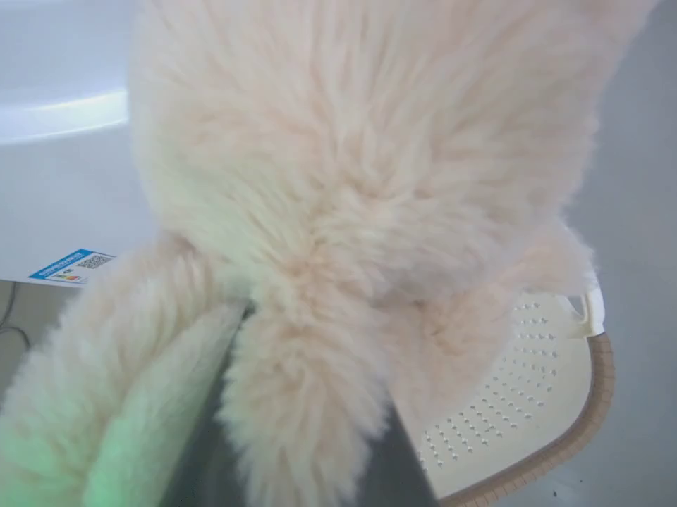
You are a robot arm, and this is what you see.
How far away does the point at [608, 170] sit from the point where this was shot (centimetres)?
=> That's 40.9 cm.
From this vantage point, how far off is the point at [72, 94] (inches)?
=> The camera is 7.5 in from the point at [72, 94].
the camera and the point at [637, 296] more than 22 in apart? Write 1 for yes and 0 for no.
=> 0
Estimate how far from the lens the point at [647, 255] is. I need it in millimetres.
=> Estimated at 384 mm.
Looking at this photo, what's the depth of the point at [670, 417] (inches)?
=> Looks like 13.7 in.
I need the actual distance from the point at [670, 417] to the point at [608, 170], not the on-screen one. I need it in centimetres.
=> Best guess: 26.2 cm.
